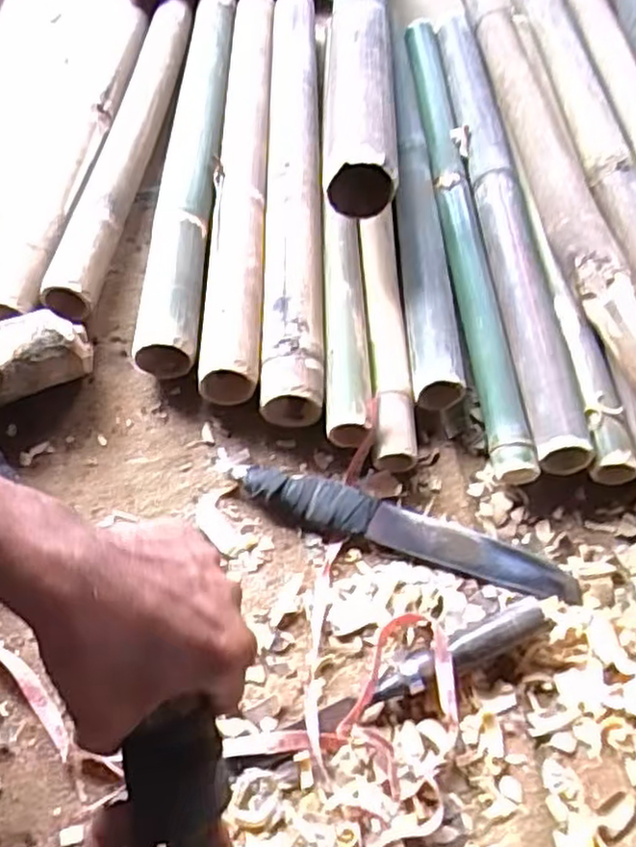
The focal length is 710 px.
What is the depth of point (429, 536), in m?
0.542
